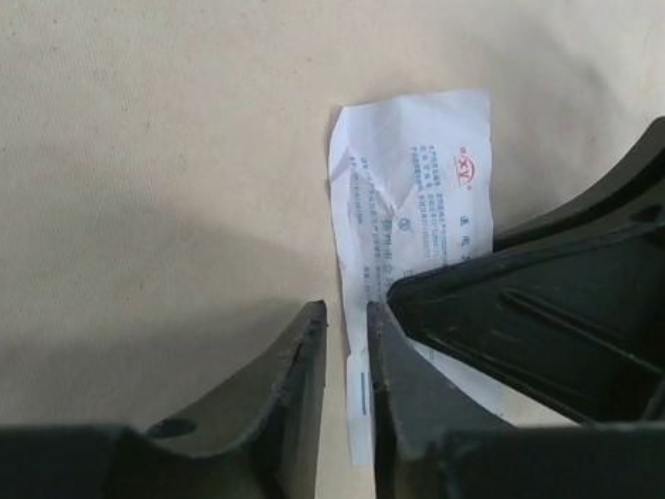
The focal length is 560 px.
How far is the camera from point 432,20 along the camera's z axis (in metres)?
0.188

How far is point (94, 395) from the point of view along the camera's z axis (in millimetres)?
130

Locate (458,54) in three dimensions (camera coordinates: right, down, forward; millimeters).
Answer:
(46, -72, 197)

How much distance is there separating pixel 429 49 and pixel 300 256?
3.47 inches

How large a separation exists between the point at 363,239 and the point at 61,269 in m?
0.081

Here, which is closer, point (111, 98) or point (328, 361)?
point (111, 98)

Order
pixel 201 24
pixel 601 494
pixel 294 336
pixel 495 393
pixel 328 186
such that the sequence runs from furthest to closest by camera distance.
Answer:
pixel 495 393, pixel 328 186, pixel 201 24, pixel 294 336, pixel 601 494

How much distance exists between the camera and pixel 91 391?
0.130 m

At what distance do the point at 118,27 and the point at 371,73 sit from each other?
0.250 ft

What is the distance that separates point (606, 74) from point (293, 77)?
18.5cm

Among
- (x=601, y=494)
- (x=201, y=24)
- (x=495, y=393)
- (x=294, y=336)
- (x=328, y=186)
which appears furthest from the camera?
(x=495, y=393)

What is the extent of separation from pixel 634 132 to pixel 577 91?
0.194 feet

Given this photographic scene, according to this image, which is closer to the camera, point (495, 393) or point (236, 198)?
point (236, 198)

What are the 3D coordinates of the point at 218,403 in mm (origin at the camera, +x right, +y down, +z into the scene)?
(-17, 23, 86)

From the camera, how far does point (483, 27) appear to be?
20.5 cm

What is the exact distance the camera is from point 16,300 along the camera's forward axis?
0.394ft

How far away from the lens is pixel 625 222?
0.149 m

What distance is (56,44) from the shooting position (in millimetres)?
121

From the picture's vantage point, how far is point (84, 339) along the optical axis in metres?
0.128

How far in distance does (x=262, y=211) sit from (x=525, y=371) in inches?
3.48

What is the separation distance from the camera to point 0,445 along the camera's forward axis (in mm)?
36

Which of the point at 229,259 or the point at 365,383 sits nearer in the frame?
the point at 229,259

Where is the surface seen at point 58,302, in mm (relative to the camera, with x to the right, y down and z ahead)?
(-59, 11, 125)
